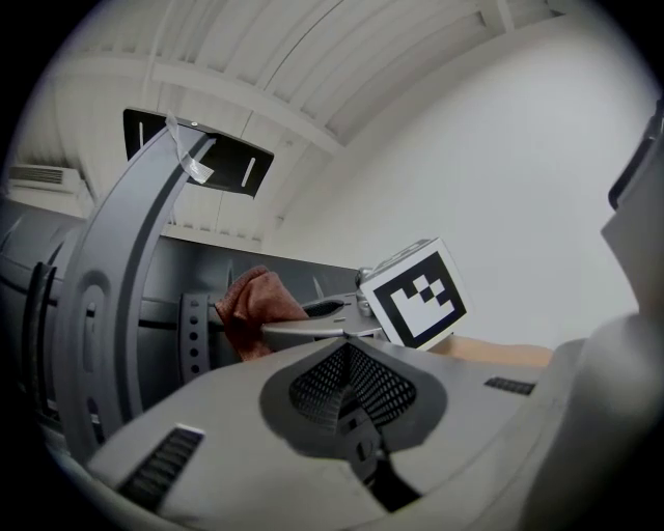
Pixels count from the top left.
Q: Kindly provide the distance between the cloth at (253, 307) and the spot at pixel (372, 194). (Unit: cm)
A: 89.1
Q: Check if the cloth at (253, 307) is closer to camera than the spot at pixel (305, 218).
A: Yes.
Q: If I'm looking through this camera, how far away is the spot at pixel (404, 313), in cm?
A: 8.8
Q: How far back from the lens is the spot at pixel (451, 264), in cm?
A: 9.0
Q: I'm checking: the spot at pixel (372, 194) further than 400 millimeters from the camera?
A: Yes.
